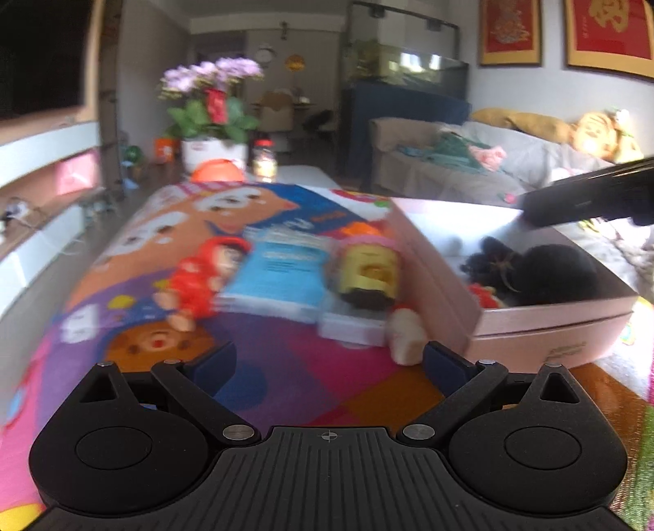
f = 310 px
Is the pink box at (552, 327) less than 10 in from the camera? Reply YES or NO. YES
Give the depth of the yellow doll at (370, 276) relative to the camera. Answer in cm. 21.4 cm
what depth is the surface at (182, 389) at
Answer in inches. 2.9 in
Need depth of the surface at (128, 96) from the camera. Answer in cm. 221.5 cm
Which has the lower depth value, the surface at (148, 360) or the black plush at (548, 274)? the surface at (148, 360)
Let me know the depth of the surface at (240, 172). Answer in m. 0.783 m
